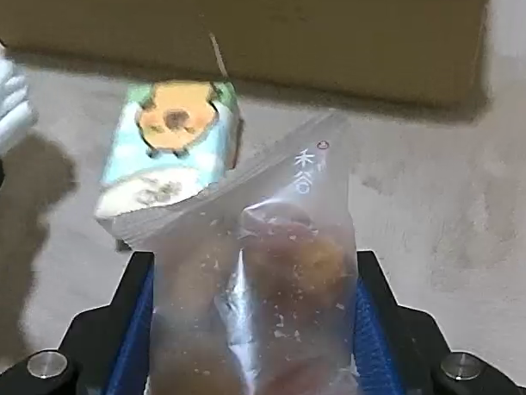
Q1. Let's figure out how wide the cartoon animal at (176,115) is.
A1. around 1.3 inches

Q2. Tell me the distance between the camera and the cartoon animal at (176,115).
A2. around 8.1 inches

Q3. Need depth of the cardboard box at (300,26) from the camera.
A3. around 8.1 inches

